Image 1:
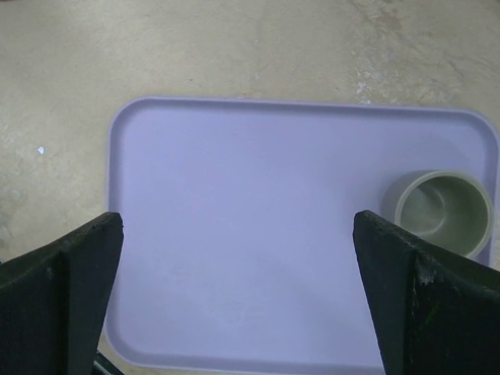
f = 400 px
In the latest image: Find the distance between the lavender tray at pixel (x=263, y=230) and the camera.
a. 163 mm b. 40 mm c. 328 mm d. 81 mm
c. 328 mm

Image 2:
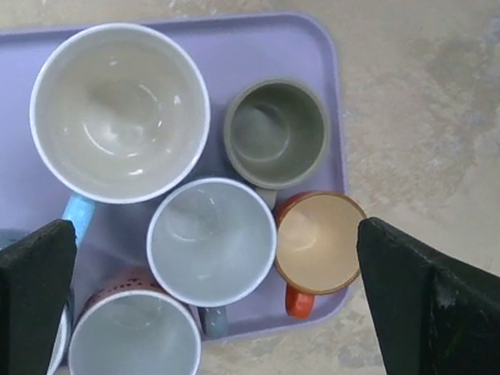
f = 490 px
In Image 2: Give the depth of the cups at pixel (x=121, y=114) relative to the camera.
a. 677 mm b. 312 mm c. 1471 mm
b. 312 mm

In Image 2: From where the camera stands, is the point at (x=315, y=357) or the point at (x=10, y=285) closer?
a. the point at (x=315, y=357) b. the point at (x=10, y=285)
b. the point at (x=10, y=285)

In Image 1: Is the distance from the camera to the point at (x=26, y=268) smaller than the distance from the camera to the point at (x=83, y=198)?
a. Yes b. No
a. Yes

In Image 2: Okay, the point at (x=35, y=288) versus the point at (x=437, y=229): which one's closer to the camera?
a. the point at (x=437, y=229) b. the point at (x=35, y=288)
b. the point at (x=35, y=288)

